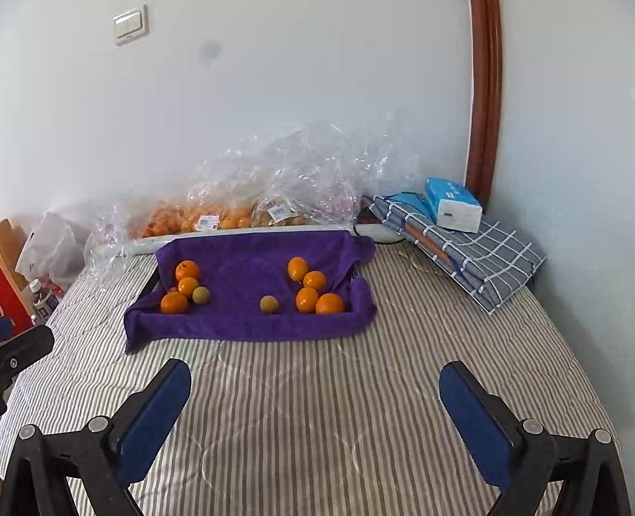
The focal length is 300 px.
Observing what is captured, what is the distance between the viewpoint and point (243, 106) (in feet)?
1.854

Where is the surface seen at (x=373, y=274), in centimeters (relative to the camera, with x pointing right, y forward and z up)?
(9.1, 47.1, -2.6)

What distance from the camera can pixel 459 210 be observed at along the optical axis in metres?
0.490

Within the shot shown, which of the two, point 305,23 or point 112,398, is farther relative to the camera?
point 305,23

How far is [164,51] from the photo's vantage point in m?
0.467

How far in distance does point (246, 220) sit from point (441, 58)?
58.4cm

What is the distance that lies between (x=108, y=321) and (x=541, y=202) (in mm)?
833

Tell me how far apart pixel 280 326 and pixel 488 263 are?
13.36 inches

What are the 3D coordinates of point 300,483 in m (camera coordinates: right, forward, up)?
(-0.015, 0.213, -0.207)

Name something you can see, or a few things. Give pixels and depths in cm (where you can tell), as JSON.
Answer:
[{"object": "brownish round fruit", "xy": [201, 295], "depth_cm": 40.9}, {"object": "purple towel", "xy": [243, 325], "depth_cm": 35.1}, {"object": "tissue pack", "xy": [453, 206], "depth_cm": 49.0}, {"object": "folded checked cloth", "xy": [477, 253]}]

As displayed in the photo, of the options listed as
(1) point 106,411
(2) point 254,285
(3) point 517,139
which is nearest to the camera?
(1) point 106,411

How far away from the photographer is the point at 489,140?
0.588 meters

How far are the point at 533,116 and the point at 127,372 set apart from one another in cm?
83.6

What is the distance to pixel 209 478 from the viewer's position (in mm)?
212

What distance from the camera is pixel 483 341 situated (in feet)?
1.116

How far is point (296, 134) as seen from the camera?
0.607 meters

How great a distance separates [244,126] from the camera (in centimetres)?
58.9

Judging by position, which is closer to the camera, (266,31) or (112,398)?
(112,398)
